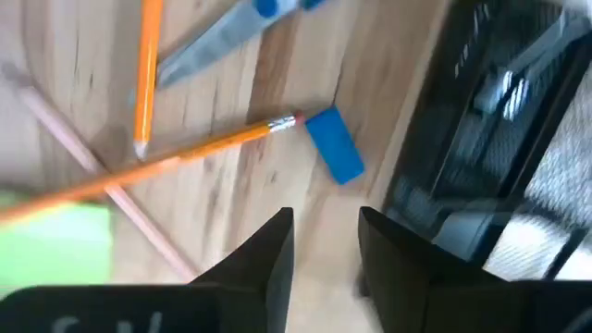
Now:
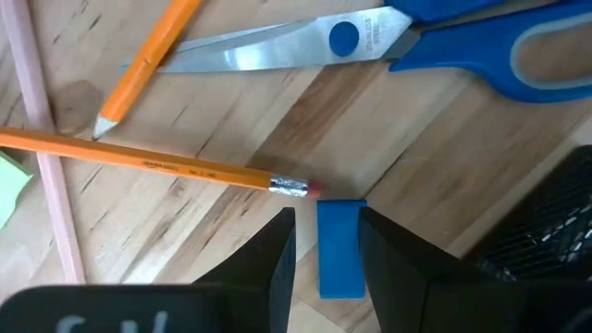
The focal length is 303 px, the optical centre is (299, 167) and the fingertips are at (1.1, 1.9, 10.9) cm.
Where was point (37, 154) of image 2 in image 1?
[105, 191]
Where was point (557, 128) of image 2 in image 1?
out of view
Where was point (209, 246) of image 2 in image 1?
[251, 192]
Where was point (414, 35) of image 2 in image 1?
out of view
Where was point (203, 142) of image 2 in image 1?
[209, 124]
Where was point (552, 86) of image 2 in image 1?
out of view
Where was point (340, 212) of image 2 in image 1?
[324, 122]
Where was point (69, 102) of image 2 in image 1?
[103, 146]
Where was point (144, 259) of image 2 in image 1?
[211, 224]
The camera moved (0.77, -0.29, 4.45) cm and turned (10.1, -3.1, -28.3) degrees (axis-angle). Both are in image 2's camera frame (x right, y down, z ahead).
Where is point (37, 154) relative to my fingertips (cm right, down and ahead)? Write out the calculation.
In image 1: (105, 191)
Lens distortion: small
Without the rotation = (105, 191) rotated by (-10.1, 3.1, 28.3) degrees = (125, 153)
Disparity in x = 125 − 37 = 88 px
Pixels from centre = 125 − 299 = -174 px
Depth = (focal length × move right − pixels from centre × move ahead) / disparity = (303 × 0.77 − (-174) × 4.45) / 88 = (233.31 − (-774.3)) / 88 = 1007.61 / 88 = 11.5 cm
Right of the camera ≈ -10.1 cm
Down from the camera ≈ -0.5 cm
From the fingertips = (right, down, depth) − fingertips = (-10.1, -0.5, 11.5) − (1.1, 1.9, 10.9) = (-11.2, -2.4, 0.6) cm
If I closed now, would that point be between the fingertips? no
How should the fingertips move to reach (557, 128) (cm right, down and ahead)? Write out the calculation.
In image 1: out of view, so can't triangulate
Depth ≈ 11.0 cm
Right of the camera = (x − centre x) × depth / focal length = (557 − 299) × 11.0 / 303 = 9.4 cm
Down from the camera = (y − centre y) × depth / focal length = (128 − 167) × 11.0 / 303 = -1.4 cm
From the fingertips = (right, down, depth) − fingertips = (9.4, -1.4, 11.0) − (1.1, 1.9, 10.9) = (8.3, -3.3, 0.1) cm
If I closed now, would that point be between the fingertips? no
